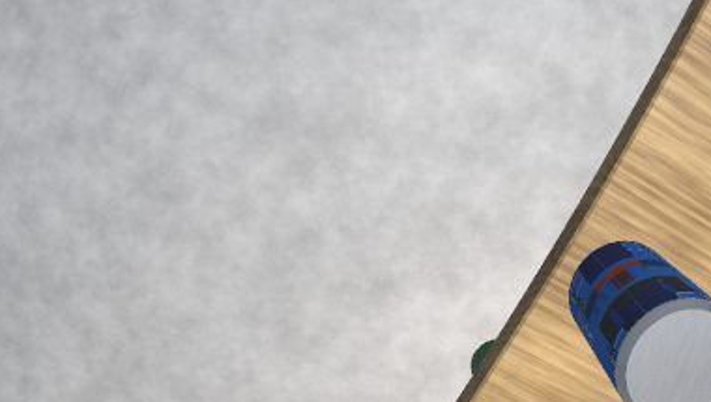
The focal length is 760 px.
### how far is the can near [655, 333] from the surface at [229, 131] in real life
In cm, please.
~92.0 cm

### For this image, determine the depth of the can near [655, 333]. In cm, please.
~32.5 cm

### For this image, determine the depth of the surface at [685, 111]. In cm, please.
~42.4 cm

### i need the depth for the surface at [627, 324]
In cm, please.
~33.6 cm

